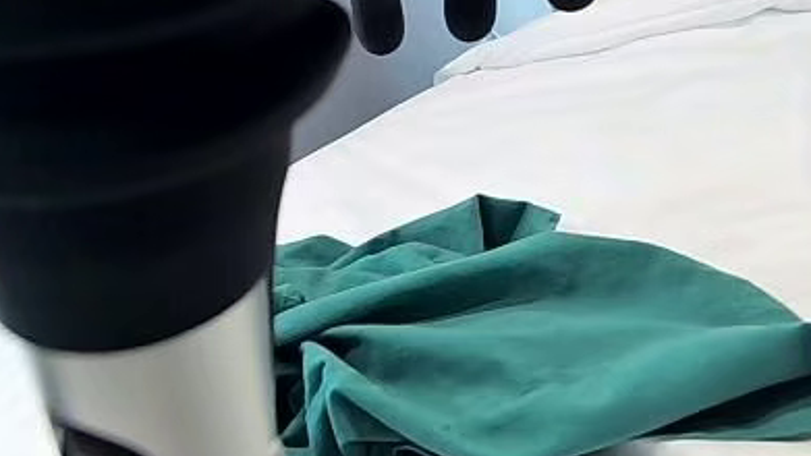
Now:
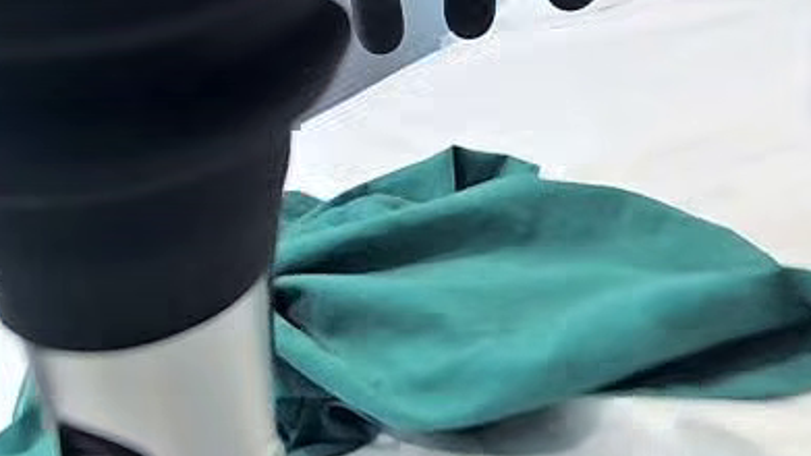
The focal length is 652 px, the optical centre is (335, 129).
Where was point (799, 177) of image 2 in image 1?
[805, 231]
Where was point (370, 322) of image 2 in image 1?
[431, 369]
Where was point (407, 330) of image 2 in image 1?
[467, 378]
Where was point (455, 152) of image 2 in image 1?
[480, 200]
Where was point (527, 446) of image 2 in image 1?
out of view
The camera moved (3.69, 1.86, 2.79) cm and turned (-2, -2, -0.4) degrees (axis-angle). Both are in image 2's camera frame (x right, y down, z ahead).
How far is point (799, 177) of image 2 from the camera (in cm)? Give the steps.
Same point in image 1: (805, 231)
Lens distortion: small
Corrected for the turn = (805, 231) rotated by (2, 2, 0.4) degrees = (837, 214)
Shift in x = 837 − 799 = 38 px
Pixels from centre = 837 − 335 = 502 px
Depth = (focal length × move right − pixels from centre × move ahead) ÷ shift = (652 × 3.69 − 502 × 2.79) ÷ 38 = (2405.88 − 1400.58) ÷ 38 = 1005.3 ÷ 38 = 26.5 cm
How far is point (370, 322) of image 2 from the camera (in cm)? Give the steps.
Same point in image 1: (431, 369)
Lens distortion: small
Corrected for the turn = (431, 369) rotated by (2, 2, 0.4) degrees = (451, 345)
Shift in x = 451 − 370 = 81 px
Pixels from centre = 451 − 335 = 116 px
Depth = (focal length × move right − pixels from centre × move ahead) ÷ shift = (652 × 3.69 − 116 × 2.79) ÷ 81 = (2405.88 − 323.64) ÷ 81 = 2082.24 ÷ 81 = 25.7 cm
